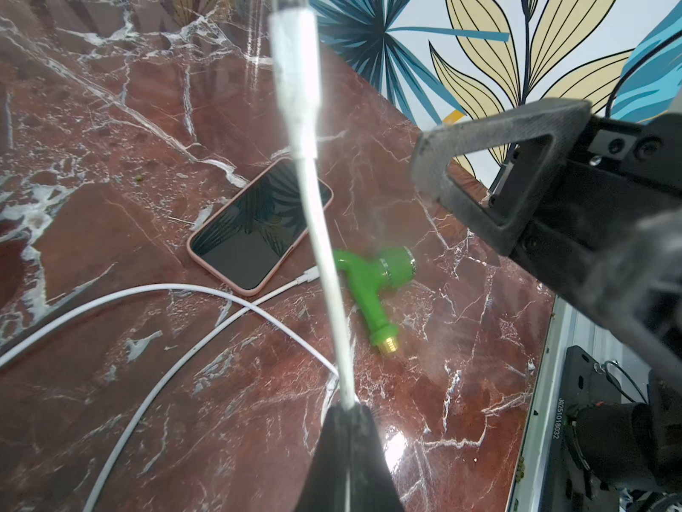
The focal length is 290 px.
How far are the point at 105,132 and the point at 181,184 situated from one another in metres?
0.086

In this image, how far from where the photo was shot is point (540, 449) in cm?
27.5

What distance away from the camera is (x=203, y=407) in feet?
0.683

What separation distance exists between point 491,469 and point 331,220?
10.61 inches

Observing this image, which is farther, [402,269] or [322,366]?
[402,269]

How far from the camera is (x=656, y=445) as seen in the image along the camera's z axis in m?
0.220

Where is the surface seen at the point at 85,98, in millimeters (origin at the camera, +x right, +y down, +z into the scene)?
(-253, -147, 289)

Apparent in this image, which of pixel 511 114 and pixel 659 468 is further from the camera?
pixel 659 468

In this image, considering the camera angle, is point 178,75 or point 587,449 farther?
point 178,75

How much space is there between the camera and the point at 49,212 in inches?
9.17

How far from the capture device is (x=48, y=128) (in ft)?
0.864

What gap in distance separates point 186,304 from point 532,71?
50.6 cm

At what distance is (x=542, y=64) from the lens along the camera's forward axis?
38.3cm

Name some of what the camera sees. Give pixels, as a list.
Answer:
- charging cable (314, 213)

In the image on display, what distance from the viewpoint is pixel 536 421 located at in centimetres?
29.1

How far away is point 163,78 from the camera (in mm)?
334

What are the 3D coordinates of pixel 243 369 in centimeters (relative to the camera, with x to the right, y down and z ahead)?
(-7.6, 8.3, 22.7)

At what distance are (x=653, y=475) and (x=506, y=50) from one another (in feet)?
1.543
